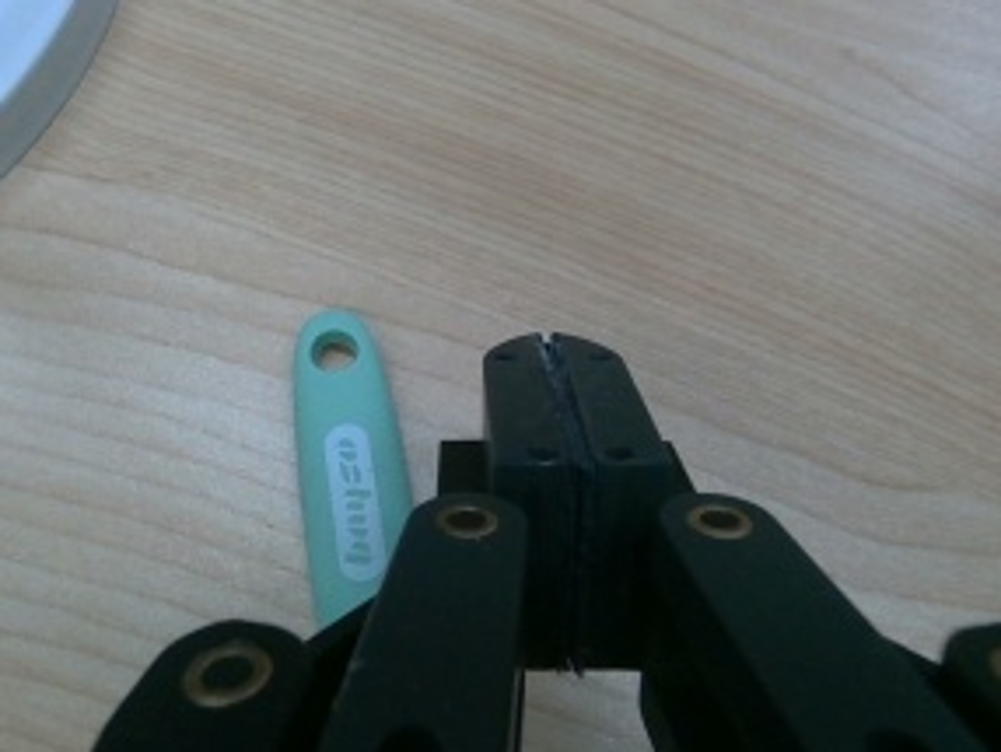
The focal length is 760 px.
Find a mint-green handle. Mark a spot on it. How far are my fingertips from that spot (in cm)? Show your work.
Where the fingertips would meet: at (541, 393), depth ~ 11.2 cm
Mint-green handle: at (351, 452), depth ~ 12.1 cm
Forward = object depth - fingertip depth = 12.1 - 11.2 = 0.9 cm
Right of the fingertips ~ -3.0 cm
Down from the fingertips ~ 1.0 cm
Total distance = sqrt(forward**2 + right**2 + down**2) = sqrt(0.9**2 + (-3.0)**2 + 1.0**2) = 3.3 cm
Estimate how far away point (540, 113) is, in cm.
16.0
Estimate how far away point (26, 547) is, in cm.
12.0
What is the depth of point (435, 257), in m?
0.14
